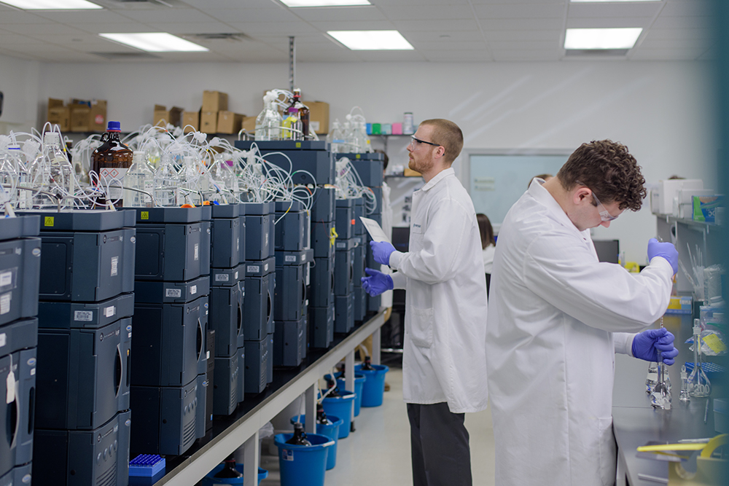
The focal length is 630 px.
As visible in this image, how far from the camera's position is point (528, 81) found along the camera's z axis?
6473 mm

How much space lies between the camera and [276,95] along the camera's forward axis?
3.12 meters

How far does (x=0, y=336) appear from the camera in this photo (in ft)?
3.53

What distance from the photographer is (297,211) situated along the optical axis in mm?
2684

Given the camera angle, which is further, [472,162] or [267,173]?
[472,162]

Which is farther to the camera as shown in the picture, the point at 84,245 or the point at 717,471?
the point at 84,245

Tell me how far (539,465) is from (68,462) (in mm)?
1064

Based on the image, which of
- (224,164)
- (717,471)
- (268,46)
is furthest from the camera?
(268,46)

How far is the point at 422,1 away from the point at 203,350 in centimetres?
347

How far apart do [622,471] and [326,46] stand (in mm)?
5274

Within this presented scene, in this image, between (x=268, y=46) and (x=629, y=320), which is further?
(x=268, y=46)

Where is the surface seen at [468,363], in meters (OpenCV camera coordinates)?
(0.37, 0.43, 2.25)

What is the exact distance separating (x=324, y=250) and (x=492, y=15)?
2.70 m

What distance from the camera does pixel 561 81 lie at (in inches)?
252

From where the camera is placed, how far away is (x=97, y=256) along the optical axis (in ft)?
4.45

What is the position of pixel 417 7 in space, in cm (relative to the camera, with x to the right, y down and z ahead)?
(39, -174, 465)

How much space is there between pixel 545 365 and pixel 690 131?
1.11 m

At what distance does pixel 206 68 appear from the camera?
7008mm

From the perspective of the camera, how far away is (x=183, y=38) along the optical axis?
583 cm

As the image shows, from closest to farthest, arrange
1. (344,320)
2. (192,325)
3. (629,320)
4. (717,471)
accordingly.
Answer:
(717,471) < (629,320) < (192,325) < (344,320)

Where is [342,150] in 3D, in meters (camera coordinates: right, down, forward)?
(-0.15, -0.65, 4.43)

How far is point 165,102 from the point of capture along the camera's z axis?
710 cm

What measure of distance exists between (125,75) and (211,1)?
304cm
